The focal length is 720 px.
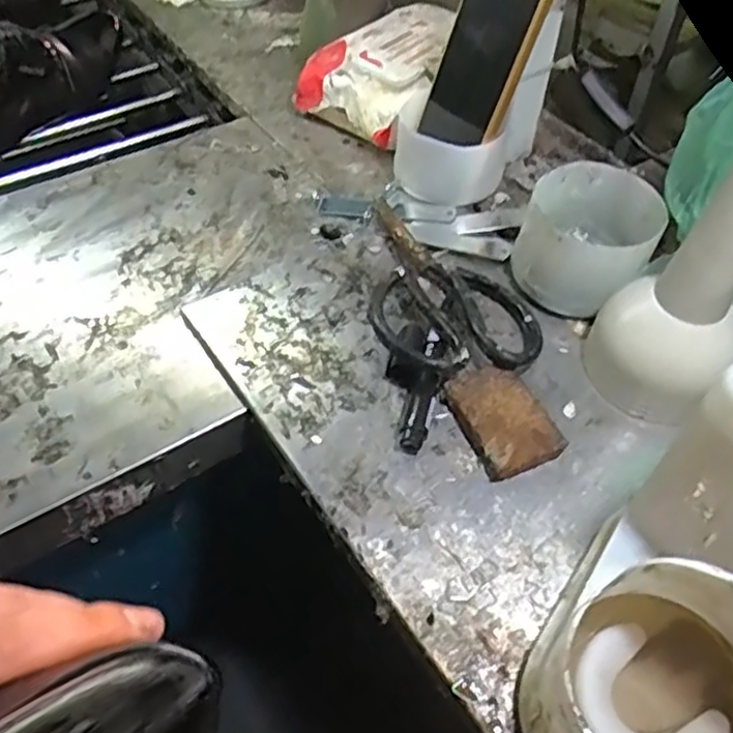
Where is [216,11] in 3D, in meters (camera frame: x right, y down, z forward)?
(-0.166, -0.394, 0.800)

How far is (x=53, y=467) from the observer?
422 millimetres

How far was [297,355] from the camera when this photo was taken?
1.550 feet

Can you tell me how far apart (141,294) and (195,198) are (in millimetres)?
112

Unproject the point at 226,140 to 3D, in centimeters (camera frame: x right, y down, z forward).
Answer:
(-12.5, -20.1, 64.0)

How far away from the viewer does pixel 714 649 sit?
339 millimetres

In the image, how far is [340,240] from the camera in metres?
0.543

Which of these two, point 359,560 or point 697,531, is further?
point 359,560

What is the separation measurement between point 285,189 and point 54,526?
318mm

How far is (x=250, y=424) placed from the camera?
0.455 metres

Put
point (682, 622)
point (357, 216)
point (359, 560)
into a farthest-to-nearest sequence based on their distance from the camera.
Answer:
point (357, 216)
point (359, 560)
point (682, 622)

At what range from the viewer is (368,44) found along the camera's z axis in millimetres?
655

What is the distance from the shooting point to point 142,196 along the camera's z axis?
58.1 centimetres

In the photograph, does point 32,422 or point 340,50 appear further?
point 340,50

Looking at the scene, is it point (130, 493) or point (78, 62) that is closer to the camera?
point (130, 493)

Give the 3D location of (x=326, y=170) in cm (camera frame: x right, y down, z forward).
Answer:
(-3.4, -16.7, 61.3)

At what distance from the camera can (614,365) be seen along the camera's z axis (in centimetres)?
45.3

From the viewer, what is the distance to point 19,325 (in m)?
0.490

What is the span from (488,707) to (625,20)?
1.017 metres

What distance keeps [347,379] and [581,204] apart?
22.0 centimetres

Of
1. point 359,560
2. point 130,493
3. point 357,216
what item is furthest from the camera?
point 357,216

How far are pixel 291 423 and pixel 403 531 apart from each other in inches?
3.78

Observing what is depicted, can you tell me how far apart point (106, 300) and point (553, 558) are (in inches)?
13.48
